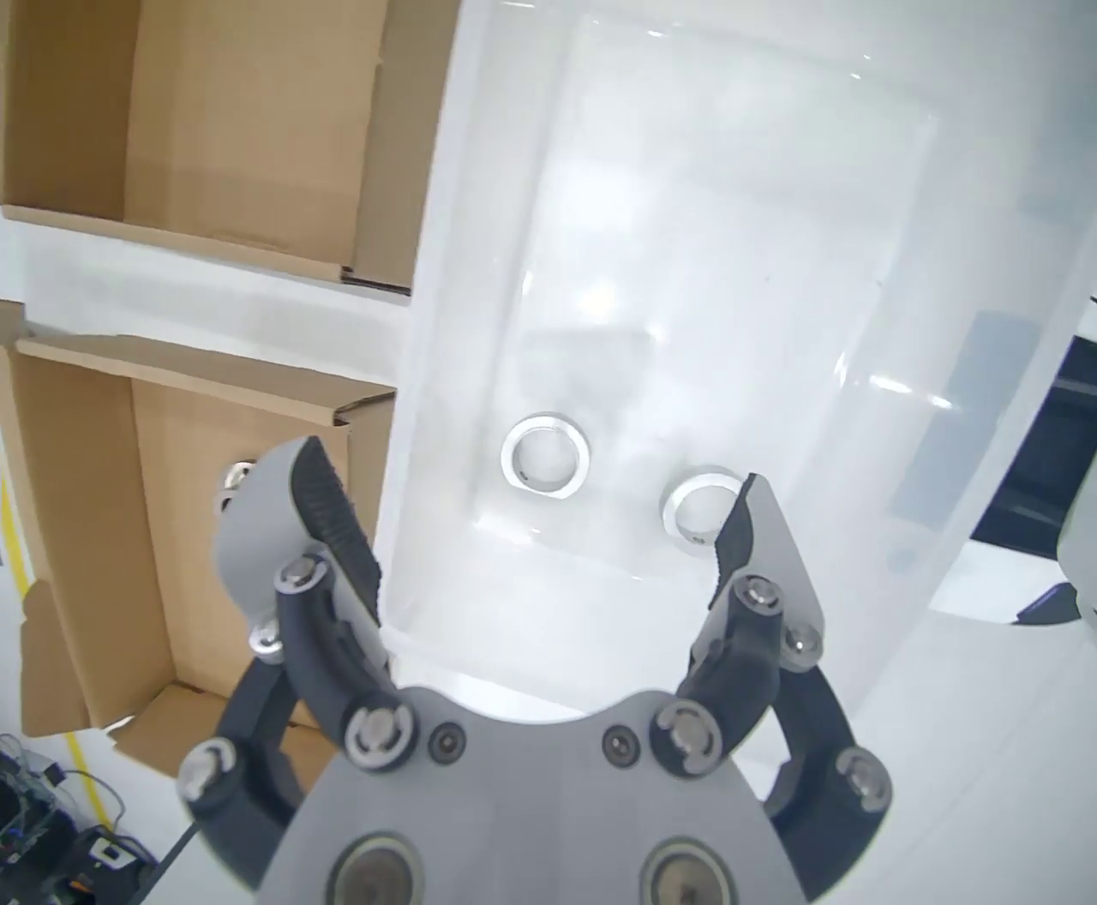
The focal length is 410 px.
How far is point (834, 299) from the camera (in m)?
0.194
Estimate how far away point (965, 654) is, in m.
0.238
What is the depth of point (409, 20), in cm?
14.3
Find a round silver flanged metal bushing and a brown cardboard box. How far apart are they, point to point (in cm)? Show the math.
Round silver flanged metal bushing: pixel (516, 472), depth ≈ 23.3 cm
Brown cardboard box: pixel (260, 133), depth ≈ 20.9 cm
Offset across the image ≈ 23.2 cm
Depth offset = 23.3 - 20.9 = 2.4 cm
Total distance = √(offset across the image² + depth offset²) = √(23.2² + 2.4²) = 23.3 cm
